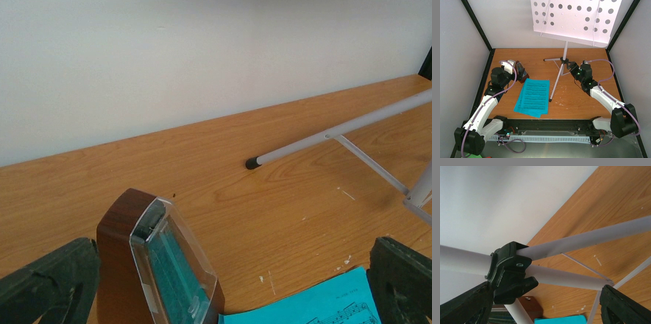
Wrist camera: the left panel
shift to point the fingers at the metronome near 161,267:
46 mm left / 77 mm down.
fingers to the metronome near 161,267 forward along the tool axis:
67 mm.
